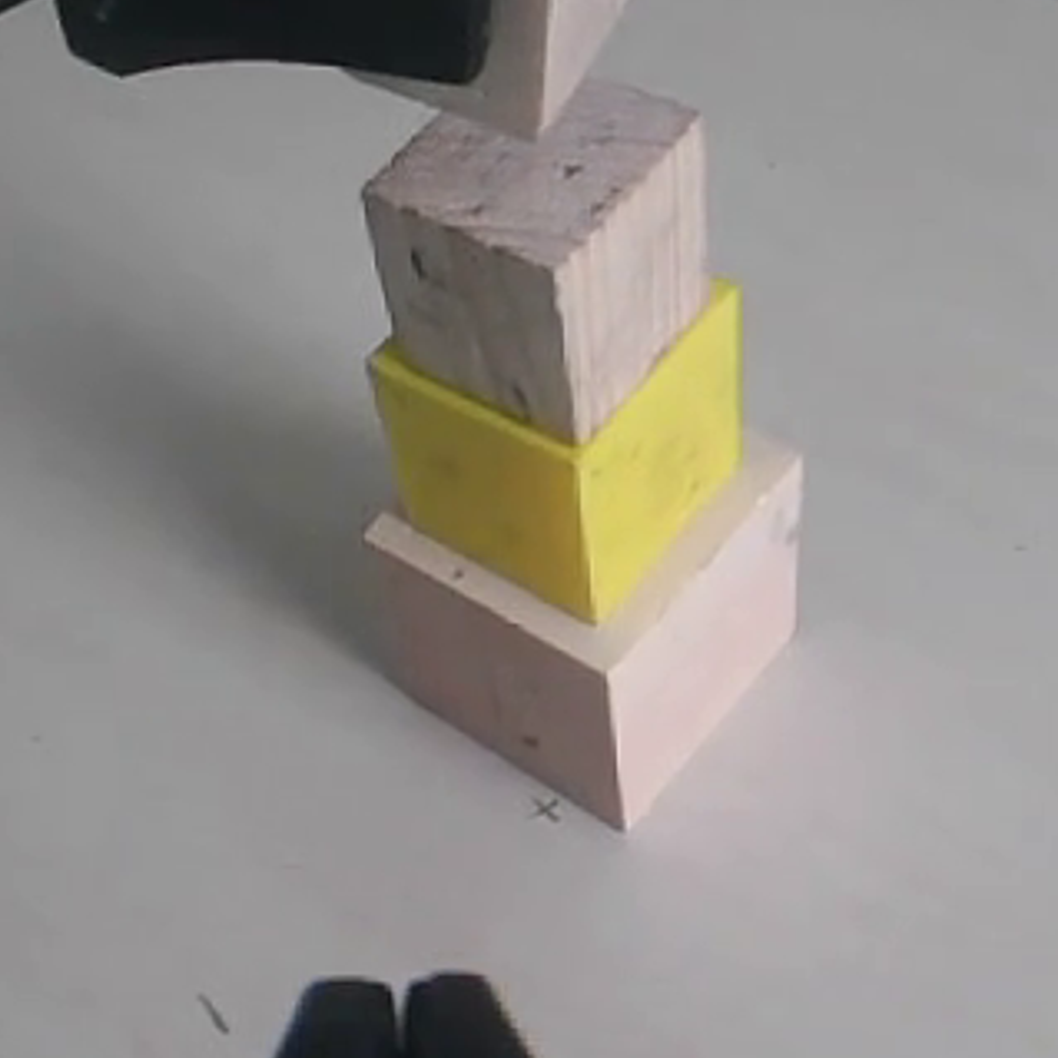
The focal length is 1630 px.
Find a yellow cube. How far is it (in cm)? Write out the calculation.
Position in the image: (565, 519)
Edge pixels: (403, 498), (739, 437)
Apparent size = √((739 - 403)² + (498 - 437)²) = 341 px
Actual size ≈ 8.3 cm
Depth = focal length × actual size / apparent size = 1630 × 8.3 / 341 = 39.7 cm
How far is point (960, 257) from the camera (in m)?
0.558
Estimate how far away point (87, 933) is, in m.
0.464
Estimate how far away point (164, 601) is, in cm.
52.6
